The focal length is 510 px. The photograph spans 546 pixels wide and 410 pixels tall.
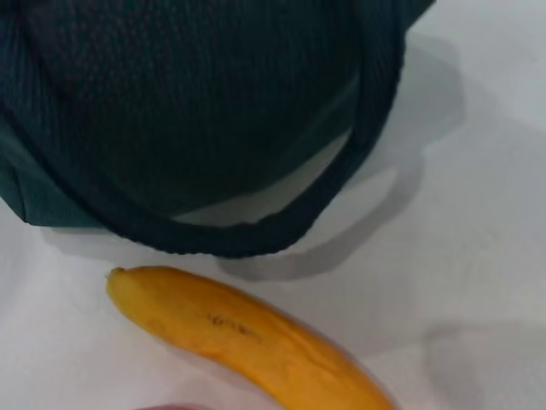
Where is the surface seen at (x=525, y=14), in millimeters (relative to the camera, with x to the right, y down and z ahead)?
(176, -137, 371)

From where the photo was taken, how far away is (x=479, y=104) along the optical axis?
342 millimetres

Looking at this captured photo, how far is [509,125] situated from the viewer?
1.094 feet

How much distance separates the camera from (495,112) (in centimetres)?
33.8

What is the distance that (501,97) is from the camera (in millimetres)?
342

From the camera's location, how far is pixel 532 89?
1.119ft

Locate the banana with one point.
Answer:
(248, 334)

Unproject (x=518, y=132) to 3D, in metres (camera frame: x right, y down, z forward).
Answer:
(0.152, -0.047, 0.330)

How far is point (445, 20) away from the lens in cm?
37.2

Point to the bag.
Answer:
(188,102)

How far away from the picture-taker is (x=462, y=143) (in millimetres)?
332

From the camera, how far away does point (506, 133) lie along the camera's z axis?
13.04 inches
